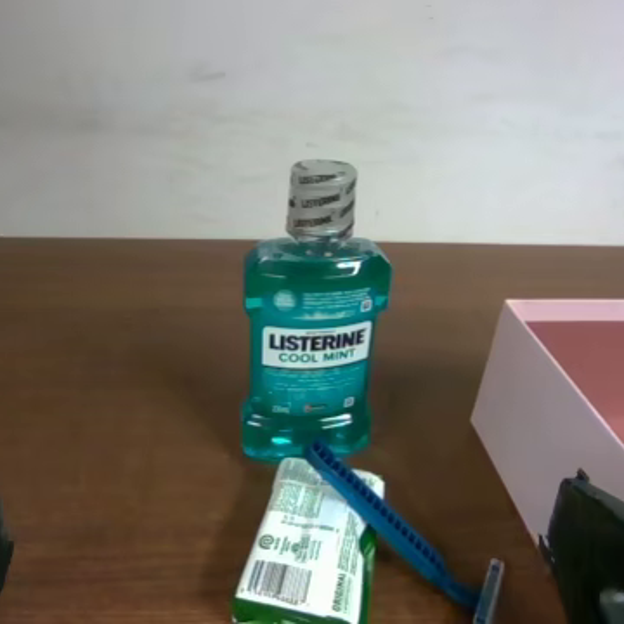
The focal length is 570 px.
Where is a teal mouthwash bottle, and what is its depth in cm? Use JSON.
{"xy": [318, 276], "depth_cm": 27.0}
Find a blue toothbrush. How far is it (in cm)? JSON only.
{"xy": [397, 534], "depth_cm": 26.0}
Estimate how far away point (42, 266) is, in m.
0.555
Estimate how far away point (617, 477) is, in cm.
23.1
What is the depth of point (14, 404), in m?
0.372
